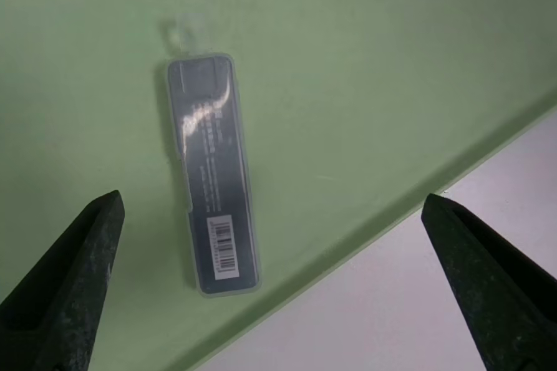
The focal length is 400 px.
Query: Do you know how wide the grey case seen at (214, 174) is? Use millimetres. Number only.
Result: 33
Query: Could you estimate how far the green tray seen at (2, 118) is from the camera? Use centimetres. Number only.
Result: 21.3
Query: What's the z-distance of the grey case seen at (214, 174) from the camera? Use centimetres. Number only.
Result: 20.8
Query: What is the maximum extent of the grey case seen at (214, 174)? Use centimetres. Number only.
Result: 12.3
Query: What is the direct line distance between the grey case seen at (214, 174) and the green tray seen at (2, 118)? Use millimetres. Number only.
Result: 118
